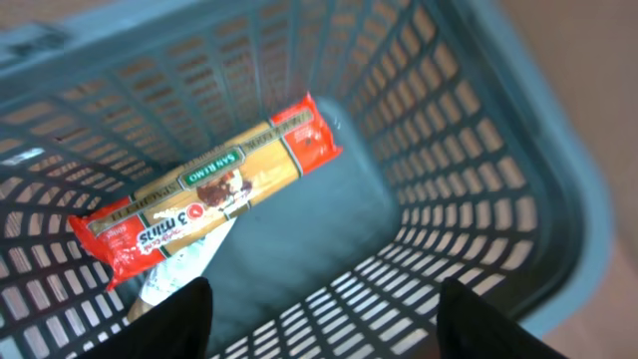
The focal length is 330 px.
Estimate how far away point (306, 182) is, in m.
0.435
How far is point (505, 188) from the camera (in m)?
0.259
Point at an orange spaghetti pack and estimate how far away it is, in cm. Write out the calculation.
Position in the image: (136, 232)
Endpoints: (91, 252), (326, 125)
Apparent span = √((326 − 91)² + (252 − 125)²) = 267 px
Physical span ≈ 29.5 cm
Depth = focal length × physical span ÷ apparent span = 330 × 29.5 ÷ 267 = 36.5 cm
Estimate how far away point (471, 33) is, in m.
0.231
